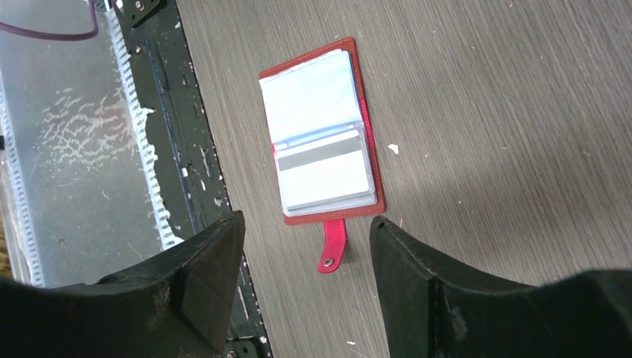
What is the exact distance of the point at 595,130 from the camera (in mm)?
212

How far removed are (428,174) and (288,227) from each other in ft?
0.48

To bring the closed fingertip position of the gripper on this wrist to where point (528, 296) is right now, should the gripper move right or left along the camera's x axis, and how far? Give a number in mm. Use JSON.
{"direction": "right", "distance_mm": 32}

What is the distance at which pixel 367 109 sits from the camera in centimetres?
28.4

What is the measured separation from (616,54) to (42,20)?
2.450 ft

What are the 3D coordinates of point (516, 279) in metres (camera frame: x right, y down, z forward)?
(0.152, 0.071, 0.237)

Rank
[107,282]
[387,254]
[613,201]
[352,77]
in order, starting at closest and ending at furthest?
1. [107,282]
2. [387,254]
3. [613,201]
4. [352,77]

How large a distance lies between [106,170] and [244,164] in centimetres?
25.3

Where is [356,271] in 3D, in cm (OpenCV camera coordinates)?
(4.1, 8.1, 29.5)

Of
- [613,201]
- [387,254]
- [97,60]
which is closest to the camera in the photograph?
[387,254]

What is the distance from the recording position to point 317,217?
1.003 feet

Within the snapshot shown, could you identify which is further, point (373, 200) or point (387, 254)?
point (373, 200)

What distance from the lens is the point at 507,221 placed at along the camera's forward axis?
0.24 m

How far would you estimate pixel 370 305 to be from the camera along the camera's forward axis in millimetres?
291

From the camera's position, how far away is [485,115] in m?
0.24

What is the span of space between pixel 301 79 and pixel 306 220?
13.4cm

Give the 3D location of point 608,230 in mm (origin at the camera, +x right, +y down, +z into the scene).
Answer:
(197, 32, 212)

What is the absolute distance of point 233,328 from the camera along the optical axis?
0.37 m

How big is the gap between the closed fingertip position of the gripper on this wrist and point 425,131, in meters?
0.16

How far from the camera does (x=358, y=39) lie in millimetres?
285

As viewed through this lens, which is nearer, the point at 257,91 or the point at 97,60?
the point at 257,91

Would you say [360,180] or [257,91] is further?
[257,91]

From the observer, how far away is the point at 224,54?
1.171ft

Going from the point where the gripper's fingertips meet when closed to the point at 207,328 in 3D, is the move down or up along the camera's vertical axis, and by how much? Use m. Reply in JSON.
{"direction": "down", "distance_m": 0.027}

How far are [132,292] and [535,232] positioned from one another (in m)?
0.26

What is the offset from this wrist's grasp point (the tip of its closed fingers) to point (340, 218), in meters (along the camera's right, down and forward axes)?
(0.029, 0.014, 0.146)

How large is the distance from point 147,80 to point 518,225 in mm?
438
